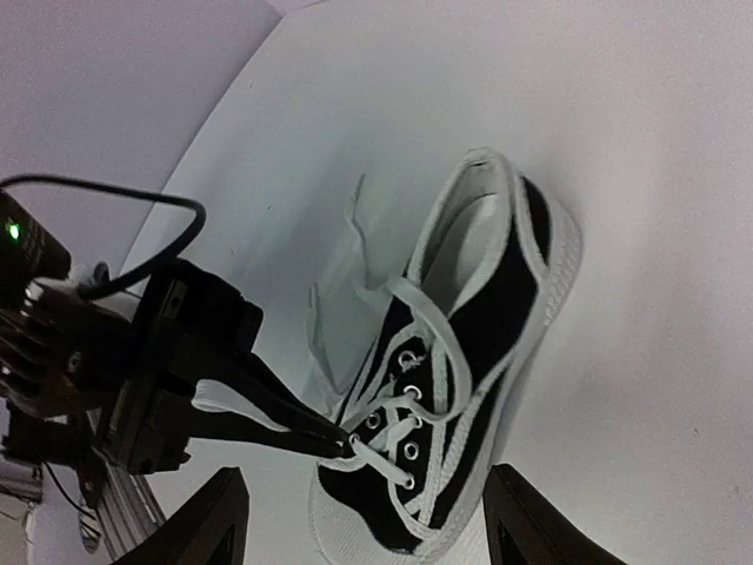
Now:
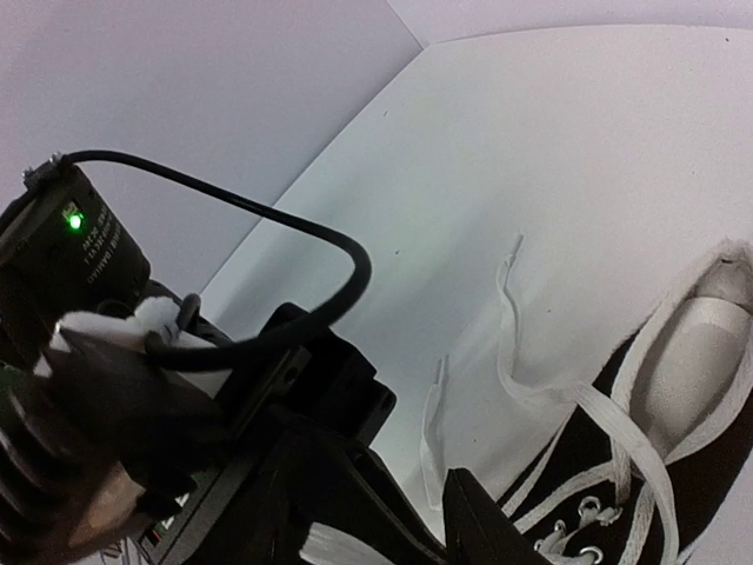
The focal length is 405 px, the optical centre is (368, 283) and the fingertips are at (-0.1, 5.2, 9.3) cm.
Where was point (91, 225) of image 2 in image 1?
[25, 231]
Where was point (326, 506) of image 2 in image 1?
[203, 370]
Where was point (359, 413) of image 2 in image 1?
[235, 324]
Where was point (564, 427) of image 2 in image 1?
[388, 310]
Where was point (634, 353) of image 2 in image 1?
[420, 244]
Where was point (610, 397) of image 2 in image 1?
[406, 277]
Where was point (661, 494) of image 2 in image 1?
[441, 333]
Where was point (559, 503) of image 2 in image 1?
[388, 361]
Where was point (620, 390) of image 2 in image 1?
[412, 270]
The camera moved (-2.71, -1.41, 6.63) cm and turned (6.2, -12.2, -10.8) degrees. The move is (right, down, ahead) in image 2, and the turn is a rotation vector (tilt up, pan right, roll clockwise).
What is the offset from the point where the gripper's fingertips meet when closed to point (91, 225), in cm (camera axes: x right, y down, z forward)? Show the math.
Same point in image 1: (25, 231)
Lens distortion: too large to triangulate
Estimated depth ≈ 11.8 cm
Right of the camera ≈ -9.7 cm
Down from the camera ≈ -2.0 cm
Offset = (right, down, depth) - fingertips = (-9.7, -2.0, 11.8) - (-0.1, 5.2, 9.3) = (-9.6, -7.2, 2.5) cm
Between the fingers? no
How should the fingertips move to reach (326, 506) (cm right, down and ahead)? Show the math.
Same point in image 1: (203, 370)
Lens distortion: too large to triangulate
Estimated depth ≈ 9.8 cm
Right of the camera ≈ -1.1 cm
Down from the camera ≈ 6.0 cm
Offset = (right, down, depth) - fingertips = (-1.1, 6.0, 9.8) - (-0.1, 5.2, 9.3) = (-1.0, 0.8, 0.5) cm
Between the fingers? yes
